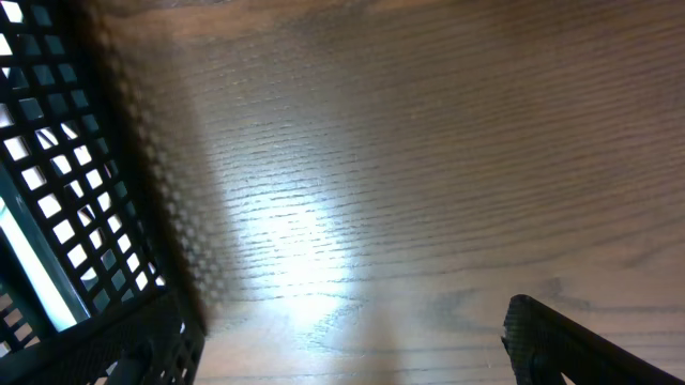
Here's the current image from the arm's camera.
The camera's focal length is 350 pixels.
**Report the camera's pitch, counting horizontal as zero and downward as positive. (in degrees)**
67°

